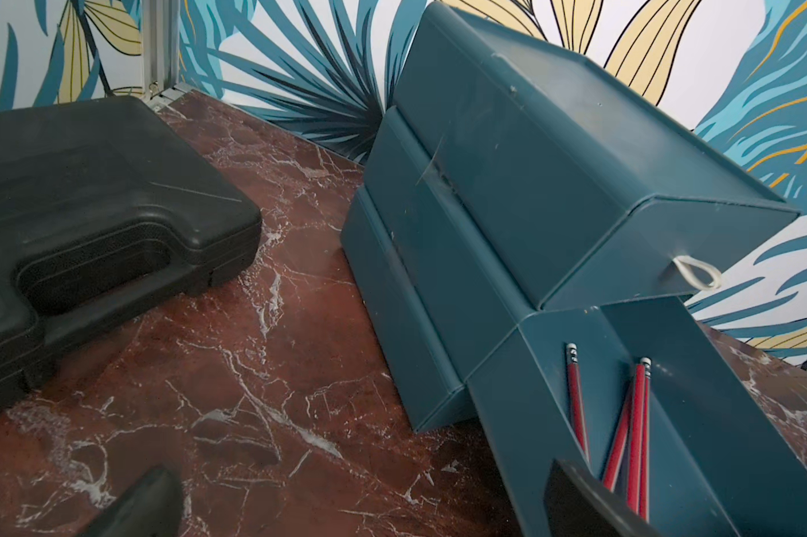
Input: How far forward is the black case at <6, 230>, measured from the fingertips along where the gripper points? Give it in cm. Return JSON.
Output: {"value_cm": 14.7}
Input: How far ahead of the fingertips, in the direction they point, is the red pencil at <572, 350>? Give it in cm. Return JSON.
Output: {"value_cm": 17.4}
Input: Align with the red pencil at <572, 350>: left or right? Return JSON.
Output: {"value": "right"}
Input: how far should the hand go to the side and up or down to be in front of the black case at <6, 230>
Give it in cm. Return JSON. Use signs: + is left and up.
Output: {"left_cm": 21.0, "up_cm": 0.1}
